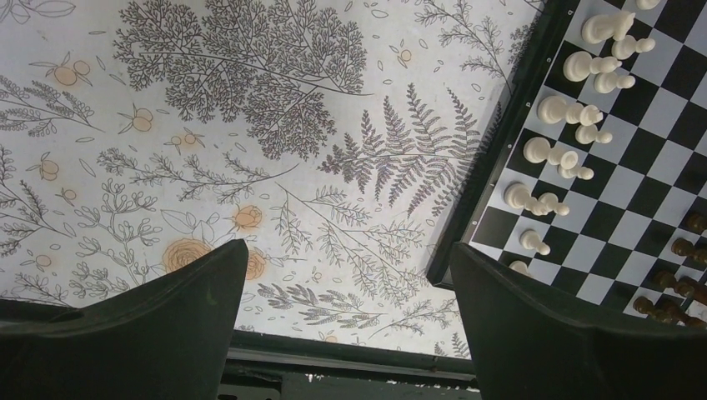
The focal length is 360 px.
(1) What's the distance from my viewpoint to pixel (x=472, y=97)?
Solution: 26.4cm
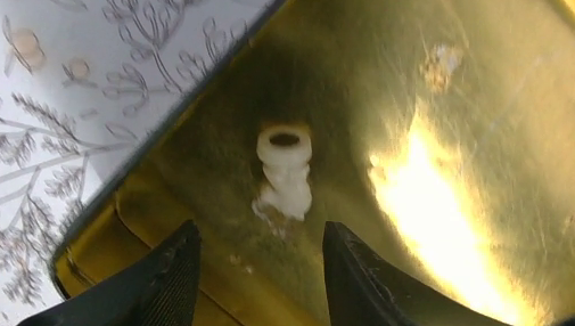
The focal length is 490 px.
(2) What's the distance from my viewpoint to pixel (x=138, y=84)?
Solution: 17.0cm
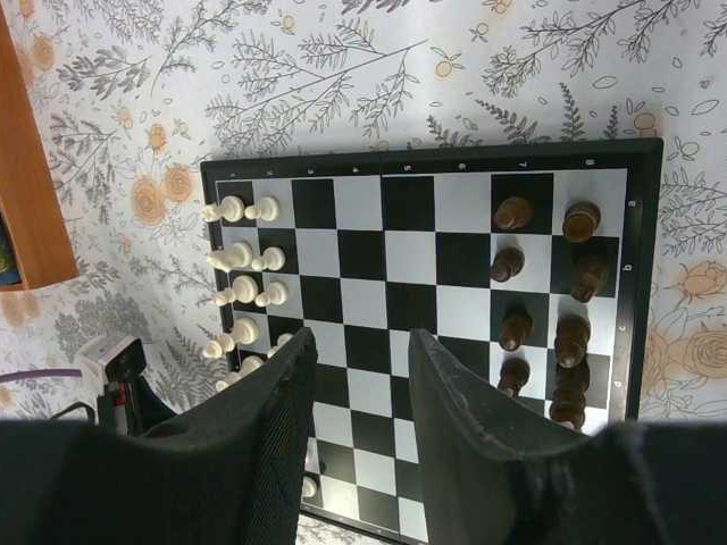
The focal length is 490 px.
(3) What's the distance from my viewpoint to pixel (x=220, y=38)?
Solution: 33.2cm
